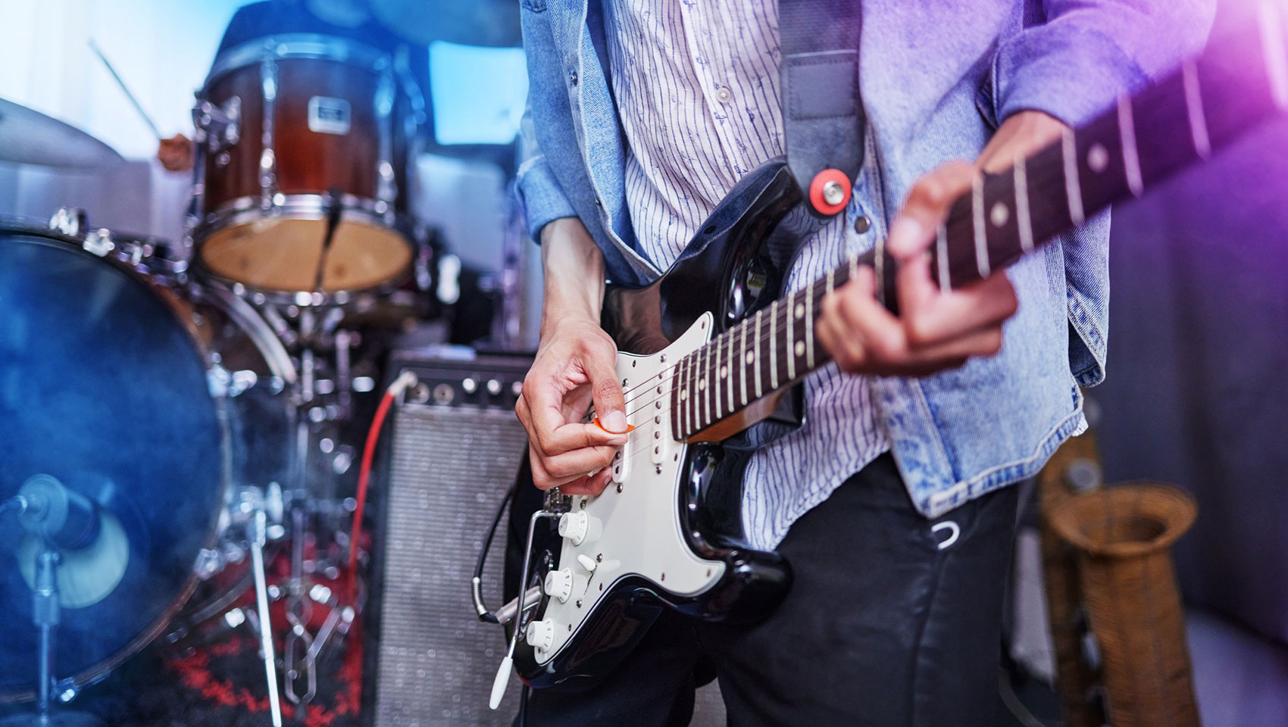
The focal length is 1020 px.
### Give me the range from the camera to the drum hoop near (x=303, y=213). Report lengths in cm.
142.6

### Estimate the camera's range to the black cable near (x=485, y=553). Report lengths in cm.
83.7

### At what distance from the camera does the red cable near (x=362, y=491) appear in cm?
123.5

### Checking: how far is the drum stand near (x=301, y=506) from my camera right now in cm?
145.3

